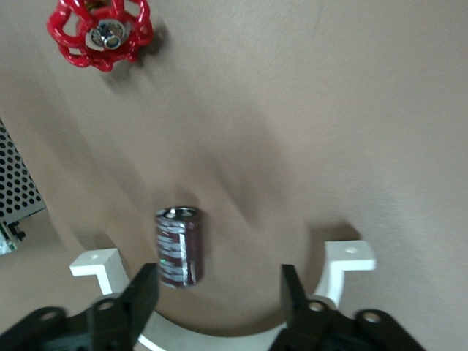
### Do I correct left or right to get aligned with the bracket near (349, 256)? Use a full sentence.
To line up with the bracket near (349, 256), the gripper must shift right.

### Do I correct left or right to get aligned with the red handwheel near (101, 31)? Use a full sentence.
To line up with the red handwheel near (101, 31), the gripper must shift left.

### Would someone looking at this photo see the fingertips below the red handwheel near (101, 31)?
Yes.

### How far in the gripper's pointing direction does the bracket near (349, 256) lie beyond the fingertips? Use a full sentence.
Ignoring sideways offset, the bracket near (349, 256) is ahead of the fingertips along the tool axis by 0.3 inches.

